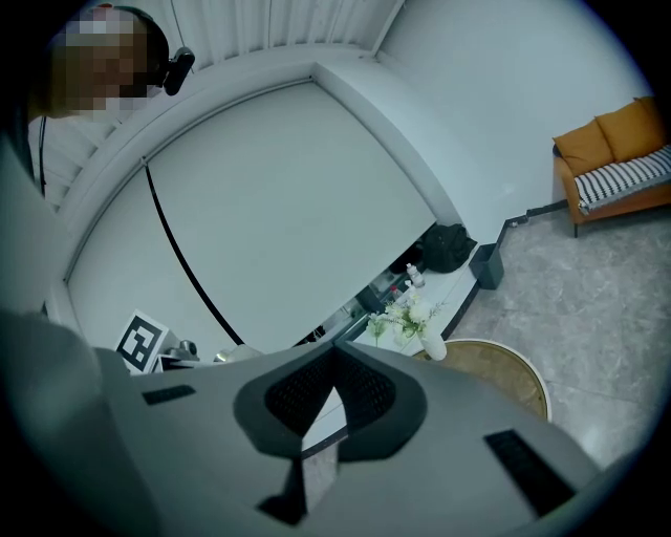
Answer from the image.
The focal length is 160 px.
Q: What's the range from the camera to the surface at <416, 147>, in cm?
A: Maybe 98.6 centimetres.
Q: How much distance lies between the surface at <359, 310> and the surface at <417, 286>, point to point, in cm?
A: Close to 53.6 centimetres.
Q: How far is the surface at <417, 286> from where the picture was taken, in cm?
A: Close to 110.1 centimetres.
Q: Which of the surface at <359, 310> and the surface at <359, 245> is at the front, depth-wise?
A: That would be the surface at <359, 245>.
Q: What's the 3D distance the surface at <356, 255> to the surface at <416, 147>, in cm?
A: I'd say 99.1 centimetres.
